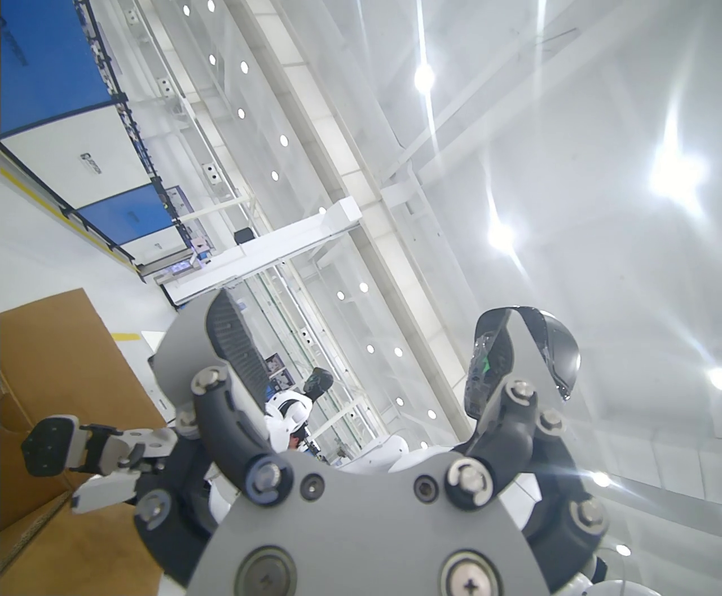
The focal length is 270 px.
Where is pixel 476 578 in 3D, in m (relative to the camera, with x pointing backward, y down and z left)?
(-0.046, 0.052, -0.020)

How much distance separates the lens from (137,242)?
4.117m

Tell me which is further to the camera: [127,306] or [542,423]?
[127,306]

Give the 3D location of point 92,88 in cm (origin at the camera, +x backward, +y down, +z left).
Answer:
(-182.8, -160.2, 212.1)

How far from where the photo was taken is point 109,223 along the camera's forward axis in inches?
133.86

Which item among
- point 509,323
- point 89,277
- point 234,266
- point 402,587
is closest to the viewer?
point 402,587

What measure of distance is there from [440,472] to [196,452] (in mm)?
69

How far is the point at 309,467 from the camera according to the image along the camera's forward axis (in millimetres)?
63

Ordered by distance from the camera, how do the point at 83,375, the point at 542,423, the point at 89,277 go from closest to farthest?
the point at 542,423
the point at 83,375
the point at 89,277

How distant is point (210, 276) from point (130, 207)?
7.916 feet

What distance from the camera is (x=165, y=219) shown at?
12.857 feet

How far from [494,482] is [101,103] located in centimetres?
333.1

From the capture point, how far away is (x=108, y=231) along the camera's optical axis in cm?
355.0

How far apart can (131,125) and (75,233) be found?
1752mm

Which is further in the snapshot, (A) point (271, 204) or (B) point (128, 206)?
(A) point (271, 204)

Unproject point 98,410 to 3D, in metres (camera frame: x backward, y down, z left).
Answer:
(-0.319, 0.142, 0.343)

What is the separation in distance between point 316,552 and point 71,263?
3.943 metres

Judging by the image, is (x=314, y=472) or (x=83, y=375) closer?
(x=314, y=472)

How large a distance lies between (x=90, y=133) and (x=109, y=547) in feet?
11.044

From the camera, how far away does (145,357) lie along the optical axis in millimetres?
3025

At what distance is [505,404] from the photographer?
0.077 m

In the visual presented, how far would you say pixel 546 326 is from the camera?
43.6 centimetres

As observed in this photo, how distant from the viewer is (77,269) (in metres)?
2.620
